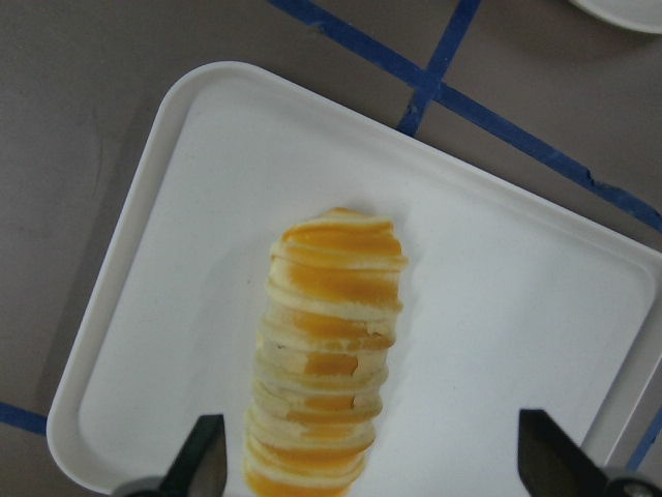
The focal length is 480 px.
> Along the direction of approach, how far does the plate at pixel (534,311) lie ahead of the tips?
About 115 millimetres
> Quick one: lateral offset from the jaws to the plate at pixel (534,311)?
Right by 102 millimetres
